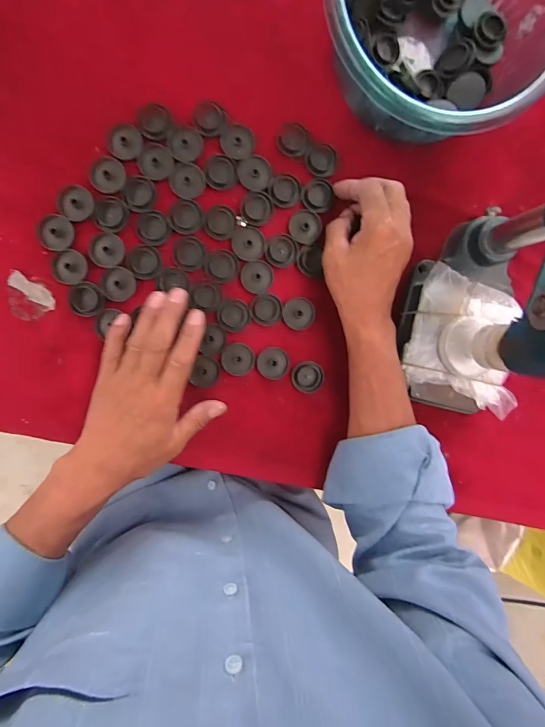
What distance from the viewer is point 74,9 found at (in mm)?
339

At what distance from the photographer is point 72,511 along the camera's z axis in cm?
30.7

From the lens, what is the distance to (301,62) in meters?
0.35

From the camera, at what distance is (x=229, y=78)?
354 mm

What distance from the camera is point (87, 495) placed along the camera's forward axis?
0.31 metres

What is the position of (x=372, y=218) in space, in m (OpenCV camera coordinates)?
(0.087, -0.126, 0.319)

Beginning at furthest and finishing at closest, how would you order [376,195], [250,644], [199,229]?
[199,229] → [376,195] → [250,644]

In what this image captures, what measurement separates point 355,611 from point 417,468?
128 millimetres

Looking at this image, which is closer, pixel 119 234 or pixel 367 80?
pixel 367 80

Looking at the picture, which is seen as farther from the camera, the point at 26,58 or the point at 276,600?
the point at 26,58

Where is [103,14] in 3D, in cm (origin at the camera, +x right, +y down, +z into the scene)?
(-16.0, -32.9, 34.3)

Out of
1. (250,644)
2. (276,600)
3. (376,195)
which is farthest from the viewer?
(376,195)

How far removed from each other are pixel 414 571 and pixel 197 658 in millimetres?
173

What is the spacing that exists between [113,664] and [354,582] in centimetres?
17.9

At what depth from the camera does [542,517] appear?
16.46 inches

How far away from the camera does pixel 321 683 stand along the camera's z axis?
222 mm

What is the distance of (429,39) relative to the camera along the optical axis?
1.255 ft

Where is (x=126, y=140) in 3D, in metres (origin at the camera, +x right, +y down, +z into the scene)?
(-0.139, -0.213, 0.348)

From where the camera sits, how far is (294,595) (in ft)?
0.94

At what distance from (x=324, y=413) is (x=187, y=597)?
8.06 inches

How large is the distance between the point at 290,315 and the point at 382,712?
0.30m

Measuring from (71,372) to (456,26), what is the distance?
1.711ft

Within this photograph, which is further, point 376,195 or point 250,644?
point 376,195
